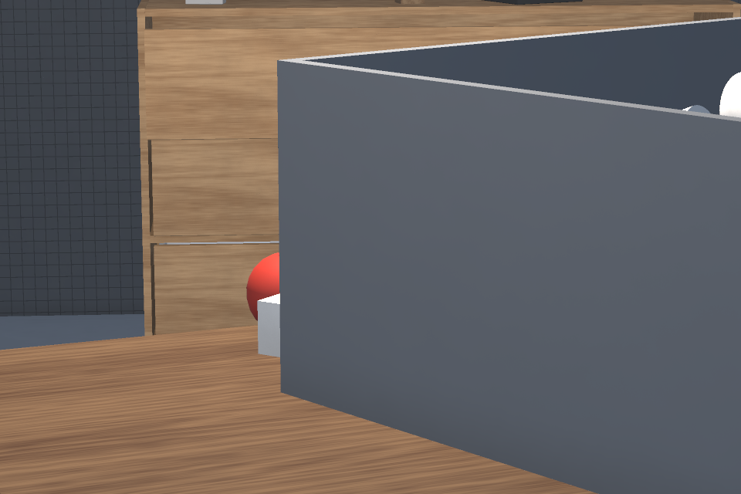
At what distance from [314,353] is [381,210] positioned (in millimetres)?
122

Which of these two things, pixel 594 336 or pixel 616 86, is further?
pixel 616 86

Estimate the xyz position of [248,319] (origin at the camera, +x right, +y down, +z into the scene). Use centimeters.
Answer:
(-17.1, 10.2, 299.5)

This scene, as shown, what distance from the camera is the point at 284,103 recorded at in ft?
4.46

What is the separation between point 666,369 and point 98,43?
11.464 feet

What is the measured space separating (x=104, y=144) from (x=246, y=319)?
1.65 m

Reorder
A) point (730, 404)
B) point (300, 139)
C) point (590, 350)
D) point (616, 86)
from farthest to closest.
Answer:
point (616, 86) > point (300, 139) > point (590, 350) > point (730, 404)

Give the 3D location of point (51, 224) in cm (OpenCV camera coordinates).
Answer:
(-68.9, -4.9, 458.8)

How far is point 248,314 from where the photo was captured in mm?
2994

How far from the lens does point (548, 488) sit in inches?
47.28

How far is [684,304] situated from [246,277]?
1.89 m

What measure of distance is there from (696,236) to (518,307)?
145 millimetres

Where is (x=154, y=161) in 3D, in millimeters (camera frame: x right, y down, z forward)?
(-299, -118, 2943)

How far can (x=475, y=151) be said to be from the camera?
1.23 meters

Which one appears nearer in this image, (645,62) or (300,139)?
(300,139)

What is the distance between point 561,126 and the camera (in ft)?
3.86

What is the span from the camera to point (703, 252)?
1109 millimetres

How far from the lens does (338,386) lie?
53.40 inches

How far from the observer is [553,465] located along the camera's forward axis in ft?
3.99

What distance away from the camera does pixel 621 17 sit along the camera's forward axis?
10.544 feet

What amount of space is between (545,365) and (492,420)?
0.06 metres

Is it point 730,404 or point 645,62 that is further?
point 645,62

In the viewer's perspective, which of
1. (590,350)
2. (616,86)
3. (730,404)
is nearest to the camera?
(730,404)
